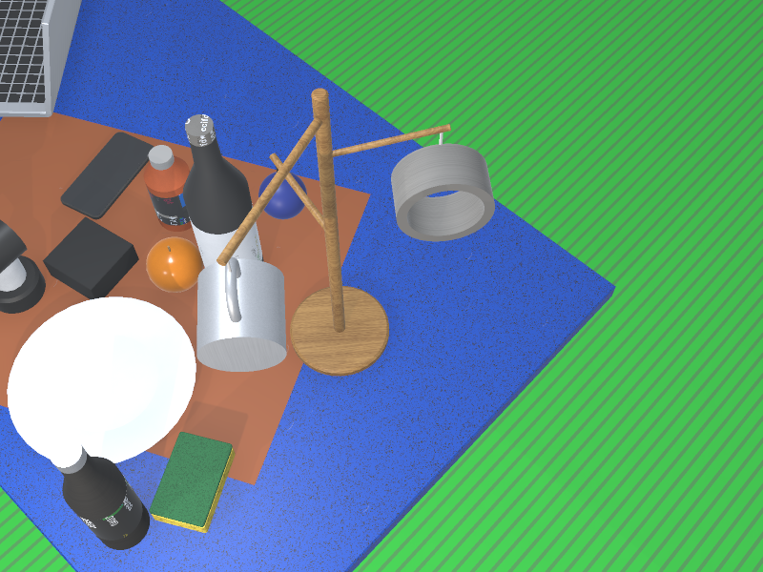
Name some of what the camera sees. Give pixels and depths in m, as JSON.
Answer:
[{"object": "sponge", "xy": [193, 482], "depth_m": 1.087}, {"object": "bottle", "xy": [168, 188], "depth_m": 1.218}]

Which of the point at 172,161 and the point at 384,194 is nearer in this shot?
the point at 172,161

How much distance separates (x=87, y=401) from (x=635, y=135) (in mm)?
1658

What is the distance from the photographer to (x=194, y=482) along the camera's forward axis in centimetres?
108.7

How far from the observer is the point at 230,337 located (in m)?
0.81

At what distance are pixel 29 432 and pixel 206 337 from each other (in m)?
0.44

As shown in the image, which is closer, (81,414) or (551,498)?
(81,414)

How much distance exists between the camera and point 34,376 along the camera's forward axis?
117.7 centimetres

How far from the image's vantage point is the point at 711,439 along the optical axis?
1977mm

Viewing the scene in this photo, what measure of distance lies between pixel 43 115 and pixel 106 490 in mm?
671

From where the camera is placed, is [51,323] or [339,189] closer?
[51,323]

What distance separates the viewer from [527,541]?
73.59 inches

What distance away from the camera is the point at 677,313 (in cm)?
212.9

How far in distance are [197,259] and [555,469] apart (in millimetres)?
1021

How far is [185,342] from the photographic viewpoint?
1.20 m

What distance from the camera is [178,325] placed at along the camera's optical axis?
1.21 meters

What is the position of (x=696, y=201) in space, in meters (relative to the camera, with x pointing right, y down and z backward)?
(0.756, -0.202, -2.283)

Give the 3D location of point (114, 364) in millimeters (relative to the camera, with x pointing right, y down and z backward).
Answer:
(-334, 99, -1192)
